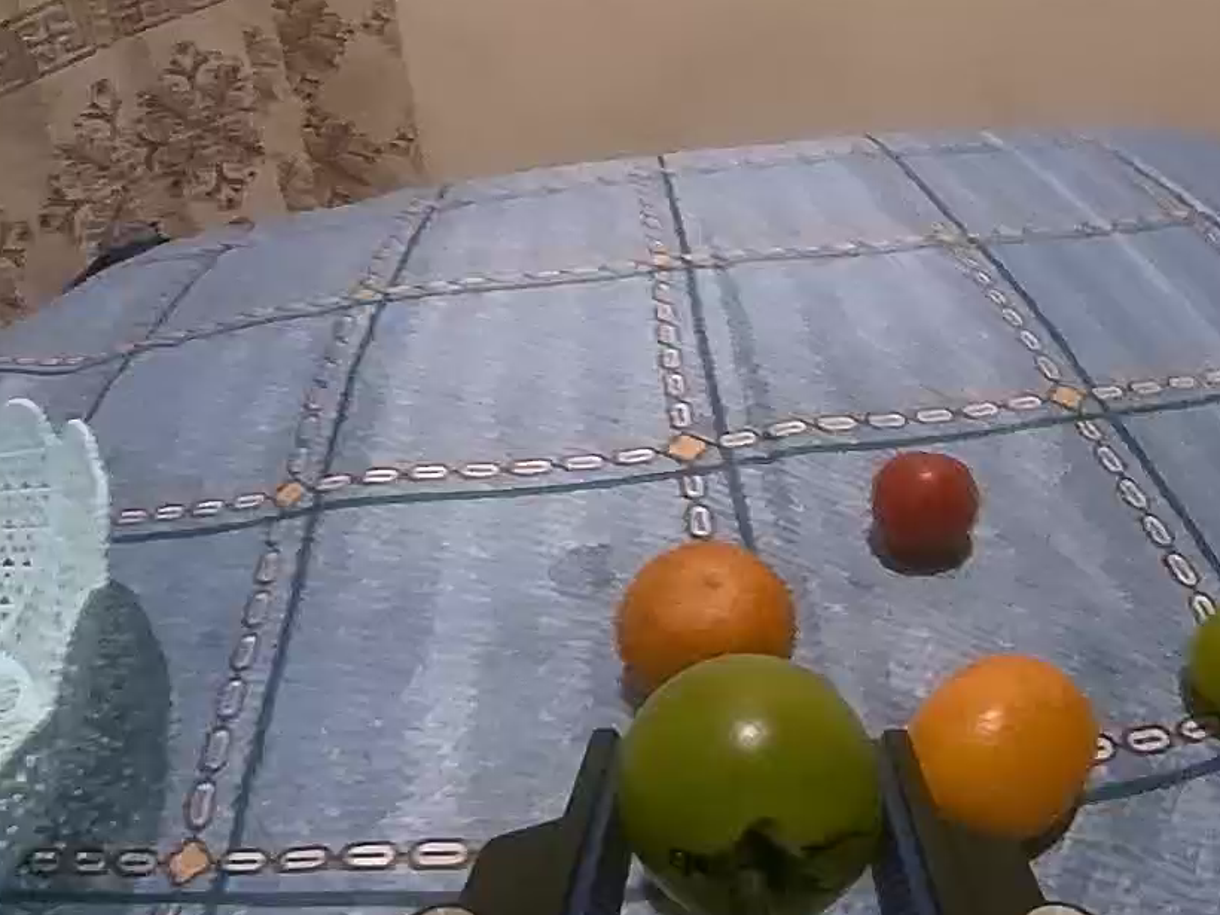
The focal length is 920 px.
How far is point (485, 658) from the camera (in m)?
0.22
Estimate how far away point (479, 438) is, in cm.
28.5
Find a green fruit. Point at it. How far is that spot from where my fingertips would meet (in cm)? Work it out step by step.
Where the fingertips would meet: at (742, 770), depth ≈ 13.1 cm
Green fruit: at (749, 786), depth ≈ 9.7 cm
Ahead = object depth - fingertip depth = 9.7 - 13.1 = -3.4 cm
Right of the fingertips ≈ 0.1 cm
Down from the fingertips ≈ -0.7 cm
Distance = √(ahead² + right² + down²) = √((-3.4)² + 0.1² + (-0.7)²) = 3.5 cm
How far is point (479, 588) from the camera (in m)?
0.24
